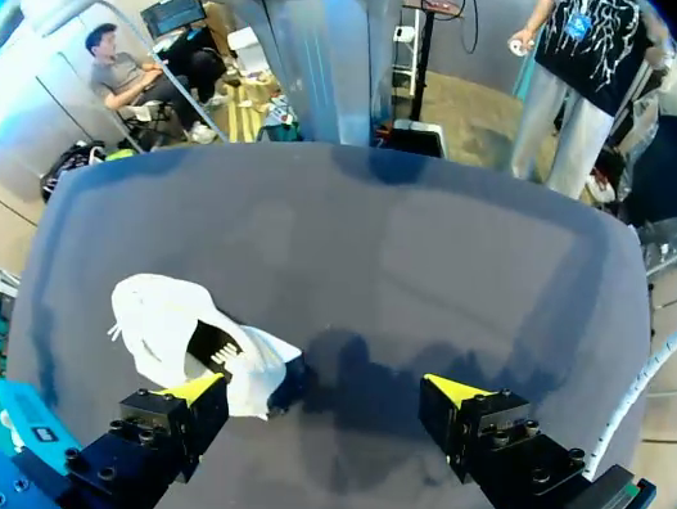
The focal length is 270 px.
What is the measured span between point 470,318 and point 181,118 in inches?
74.26

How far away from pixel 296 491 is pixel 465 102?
7.069 ft

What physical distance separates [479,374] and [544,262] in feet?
0.634

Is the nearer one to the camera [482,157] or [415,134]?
[415,134]

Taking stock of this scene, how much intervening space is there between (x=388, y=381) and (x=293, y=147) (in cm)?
37.2

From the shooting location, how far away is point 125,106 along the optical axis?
3.893 ft

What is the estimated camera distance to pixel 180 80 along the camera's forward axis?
119.6 centimetres

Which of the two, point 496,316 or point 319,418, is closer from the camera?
point 319,418

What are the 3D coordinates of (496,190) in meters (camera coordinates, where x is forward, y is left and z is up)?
(0.364, -0.246, 0.103)

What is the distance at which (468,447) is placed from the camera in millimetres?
61

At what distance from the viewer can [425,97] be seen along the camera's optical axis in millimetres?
1590

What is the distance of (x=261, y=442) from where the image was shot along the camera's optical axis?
0.836 ft

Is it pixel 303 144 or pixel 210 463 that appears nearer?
pixel 210 463

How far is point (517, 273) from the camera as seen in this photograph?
314 millimetres

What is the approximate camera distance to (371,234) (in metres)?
0.348

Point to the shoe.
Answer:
(183, 342)

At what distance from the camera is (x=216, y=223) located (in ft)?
1.233

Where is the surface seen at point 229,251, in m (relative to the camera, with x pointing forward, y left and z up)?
(0.355, 0.150, 0.006)
